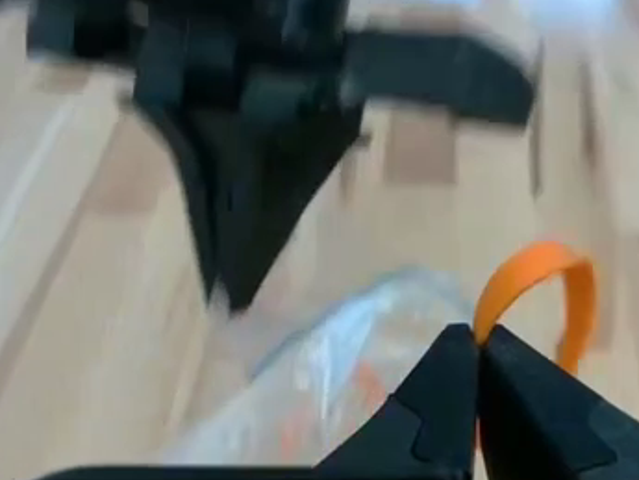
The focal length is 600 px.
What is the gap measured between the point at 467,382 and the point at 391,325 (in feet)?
0.72

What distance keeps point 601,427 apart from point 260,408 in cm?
23.7

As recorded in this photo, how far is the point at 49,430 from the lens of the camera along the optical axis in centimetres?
29.9

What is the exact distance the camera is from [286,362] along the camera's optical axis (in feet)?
0.97

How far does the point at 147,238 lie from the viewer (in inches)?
14.14

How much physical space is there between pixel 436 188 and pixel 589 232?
90mm

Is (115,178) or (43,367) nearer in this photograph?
(43,367)

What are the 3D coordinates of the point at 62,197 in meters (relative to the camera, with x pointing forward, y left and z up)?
(0.390, 0.154, 0.026)

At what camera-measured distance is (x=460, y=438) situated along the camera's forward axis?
6.2 cm

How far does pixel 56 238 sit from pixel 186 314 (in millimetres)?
103

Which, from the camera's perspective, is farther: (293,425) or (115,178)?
(115,178)

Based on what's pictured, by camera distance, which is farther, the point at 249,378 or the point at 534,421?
the point at 249,378

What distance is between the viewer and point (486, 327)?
3.93 inches

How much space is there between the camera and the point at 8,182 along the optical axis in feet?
1.33

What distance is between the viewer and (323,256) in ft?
1.08

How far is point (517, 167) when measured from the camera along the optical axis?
1.126ft

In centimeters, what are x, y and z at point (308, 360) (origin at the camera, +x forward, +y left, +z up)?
(29.5, 0.4, -5.9)
